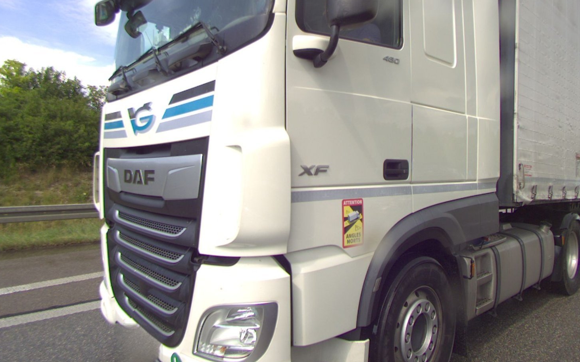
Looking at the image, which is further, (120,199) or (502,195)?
(502,195)

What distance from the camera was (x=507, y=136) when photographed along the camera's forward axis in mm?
3658

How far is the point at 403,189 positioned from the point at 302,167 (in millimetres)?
1013

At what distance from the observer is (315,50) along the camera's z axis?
1.72m

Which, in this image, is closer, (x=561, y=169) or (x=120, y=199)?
(x=120, y=199)

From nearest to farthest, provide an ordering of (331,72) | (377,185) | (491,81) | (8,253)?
(331,72)
(377,185)
(491,81)
(8,253)

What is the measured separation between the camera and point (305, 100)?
68.4 inches

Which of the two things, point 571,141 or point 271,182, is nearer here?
point 271,182

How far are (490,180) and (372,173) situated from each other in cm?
149

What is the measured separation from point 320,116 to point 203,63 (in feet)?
3.09

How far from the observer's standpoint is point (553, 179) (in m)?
4.38

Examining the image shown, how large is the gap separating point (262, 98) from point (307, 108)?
0.97 feet

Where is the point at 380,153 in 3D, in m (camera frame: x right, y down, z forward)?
(0.52, -0.15, 2.26)

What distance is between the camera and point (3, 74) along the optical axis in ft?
53.1

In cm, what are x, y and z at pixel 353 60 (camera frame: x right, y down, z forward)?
(31, -56, 188)

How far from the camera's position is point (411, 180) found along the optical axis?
244 centimetres

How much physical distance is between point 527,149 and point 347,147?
2.82 m

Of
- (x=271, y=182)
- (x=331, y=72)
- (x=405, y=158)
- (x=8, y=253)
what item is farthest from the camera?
(x=8, y=253)

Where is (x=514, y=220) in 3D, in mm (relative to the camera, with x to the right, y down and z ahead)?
(2988, 501, 5245)

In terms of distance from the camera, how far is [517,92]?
370 cm

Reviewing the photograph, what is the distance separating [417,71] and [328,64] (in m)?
1.07

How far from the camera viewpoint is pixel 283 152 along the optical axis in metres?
2.02

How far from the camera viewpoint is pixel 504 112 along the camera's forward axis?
3.37 metres
